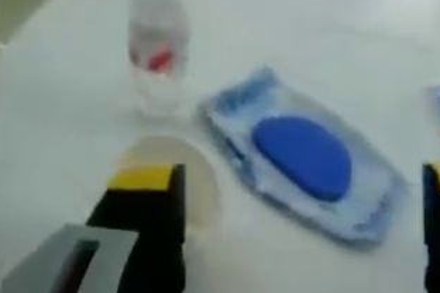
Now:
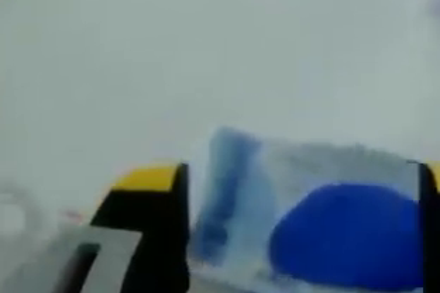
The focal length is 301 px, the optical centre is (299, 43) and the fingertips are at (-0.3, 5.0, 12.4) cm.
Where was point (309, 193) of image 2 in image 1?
[294, 115]
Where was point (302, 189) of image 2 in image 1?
[291, 111]
